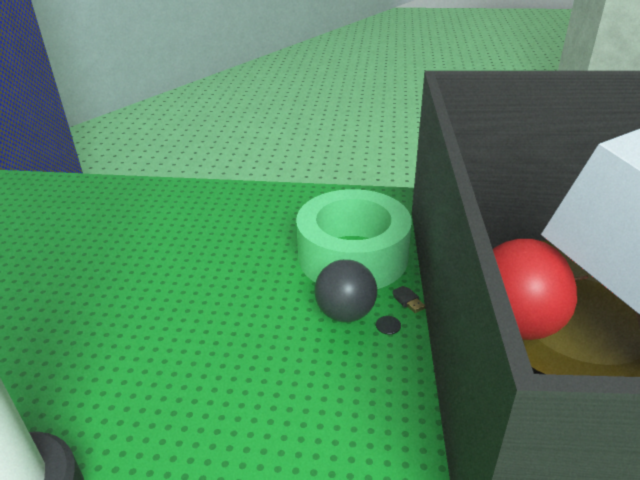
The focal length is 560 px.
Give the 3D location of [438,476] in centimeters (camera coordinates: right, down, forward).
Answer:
(8.2, 16.3, 38.5)

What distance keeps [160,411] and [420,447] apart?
199 mm

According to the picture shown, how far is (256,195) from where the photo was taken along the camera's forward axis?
2.289 feet

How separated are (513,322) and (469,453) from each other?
0.333 ft

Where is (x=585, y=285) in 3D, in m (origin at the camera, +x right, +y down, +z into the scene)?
(0.254, 0.044, 0.535)

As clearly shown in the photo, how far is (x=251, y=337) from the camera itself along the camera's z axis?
497mm

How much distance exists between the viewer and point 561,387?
23.4cm

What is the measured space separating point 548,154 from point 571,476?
1.328 feet

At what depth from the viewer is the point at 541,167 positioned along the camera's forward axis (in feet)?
1.978

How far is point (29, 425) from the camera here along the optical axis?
42.6 centimetres

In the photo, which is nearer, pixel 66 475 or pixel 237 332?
pixel 66 475

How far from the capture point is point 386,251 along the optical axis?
0.525 meters

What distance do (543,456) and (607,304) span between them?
11.96 inches

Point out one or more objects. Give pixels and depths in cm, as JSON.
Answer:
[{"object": "ball", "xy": [345, 290], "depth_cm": 47.5}]

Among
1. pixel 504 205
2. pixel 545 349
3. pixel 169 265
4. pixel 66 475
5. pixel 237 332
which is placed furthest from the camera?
pixel 504 205

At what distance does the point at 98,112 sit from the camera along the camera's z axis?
2860mm

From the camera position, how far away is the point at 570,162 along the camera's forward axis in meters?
0.598

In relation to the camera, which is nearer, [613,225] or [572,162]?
[613,225]
